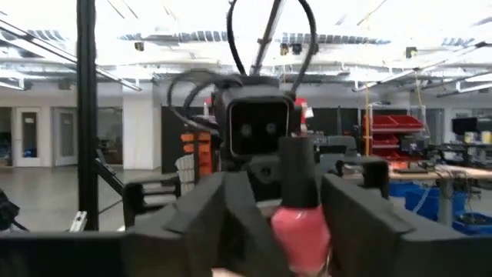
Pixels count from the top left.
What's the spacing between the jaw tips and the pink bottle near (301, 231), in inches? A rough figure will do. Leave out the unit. 1
